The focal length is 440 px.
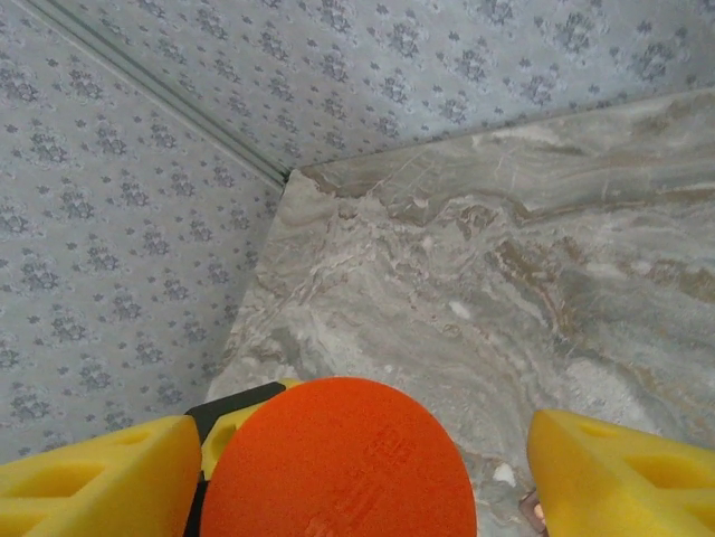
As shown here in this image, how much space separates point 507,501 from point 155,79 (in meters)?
0.781

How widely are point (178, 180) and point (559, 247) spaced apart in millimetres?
631

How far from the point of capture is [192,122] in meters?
0.782

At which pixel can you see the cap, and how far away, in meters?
[337, 464], 0.077 meters

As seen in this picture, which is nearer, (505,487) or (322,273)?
(505,487)

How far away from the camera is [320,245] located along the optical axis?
0.724 m

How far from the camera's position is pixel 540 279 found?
1.530 ft

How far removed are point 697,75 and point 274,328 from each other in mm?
628

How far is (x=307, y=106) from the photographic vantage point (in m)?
0.691

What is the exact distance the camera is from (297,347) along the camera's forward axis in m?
0.656

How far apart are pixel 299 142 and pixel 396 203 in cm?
25.7

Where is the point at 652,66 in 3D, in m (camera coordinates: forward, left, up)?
(0.454, -0.309, 0.213)

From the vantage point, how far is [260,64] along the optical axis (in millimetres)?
630

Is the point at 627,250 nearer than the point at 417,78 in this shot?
Yes

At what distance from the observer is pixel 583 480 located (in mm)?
69

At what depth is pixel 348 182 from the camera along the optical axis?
0.745 metres

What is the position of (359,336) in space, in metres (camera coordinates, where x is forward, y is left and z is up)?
(0.590, 0.000, -0.091)

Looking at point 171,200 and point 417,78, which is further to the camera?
point 171,200
